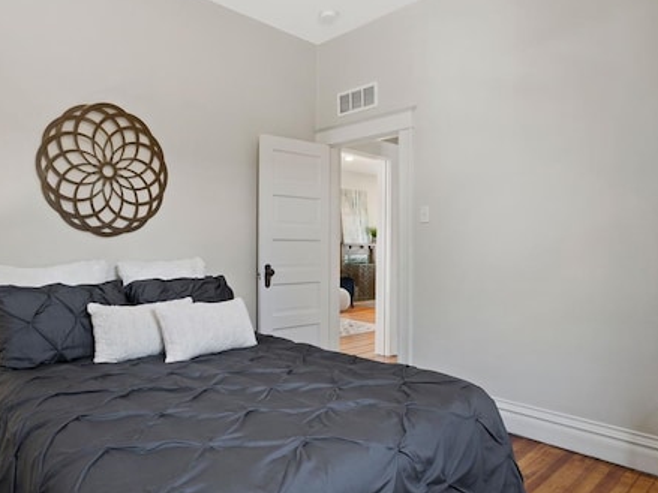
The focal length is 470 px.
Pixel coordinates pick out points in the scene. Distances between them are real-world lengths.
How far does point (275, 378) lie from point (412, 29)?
2.87m

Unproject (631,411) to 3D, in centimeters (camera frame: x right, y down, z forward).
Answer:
(159, 88, 269)

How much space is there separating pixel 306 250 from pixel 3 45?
2.50m

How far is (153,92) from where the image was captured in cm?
312

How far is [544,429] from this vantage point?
9.73ft

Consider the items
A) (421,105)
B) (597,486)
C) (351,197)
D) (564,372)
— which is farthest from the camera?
(351,197)

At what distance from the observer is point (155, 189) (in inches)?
121

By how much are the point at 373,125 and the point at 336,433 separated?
2.92m

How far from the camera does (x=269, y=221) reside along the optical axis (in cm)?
363

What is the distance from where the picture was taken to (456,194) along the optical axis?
337 centimetres

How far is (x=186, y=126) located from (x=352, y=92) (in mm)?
1457

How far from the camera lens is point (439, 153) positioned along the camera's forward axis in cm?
345

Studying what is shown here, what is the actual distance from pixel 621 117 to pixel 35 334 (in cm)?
318

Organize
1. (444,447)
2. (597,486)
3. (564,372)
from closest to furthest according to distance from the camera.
1. (444,447)
2. (597,486)
3. (564,372)

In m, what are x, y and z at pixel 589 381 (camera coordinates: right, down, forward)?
(1.45, 0.76, 2.83)

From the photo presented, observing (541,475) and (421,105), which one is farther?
(421,105)

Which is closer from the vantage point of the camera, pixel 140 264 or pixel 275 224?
pixel 140 264

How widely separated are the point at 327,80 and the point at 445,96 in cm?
122

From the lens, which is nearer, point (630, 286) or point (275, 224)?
point (630, 286)

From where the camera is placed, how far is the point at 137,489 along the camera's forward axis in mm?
986

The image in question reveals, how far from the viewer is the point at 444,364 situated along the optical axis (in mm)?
3420

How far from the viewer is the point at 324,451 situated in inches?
48.6

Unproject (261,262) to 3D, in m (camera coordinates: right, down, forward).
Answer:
(-0.54, 0.13, 3.60)
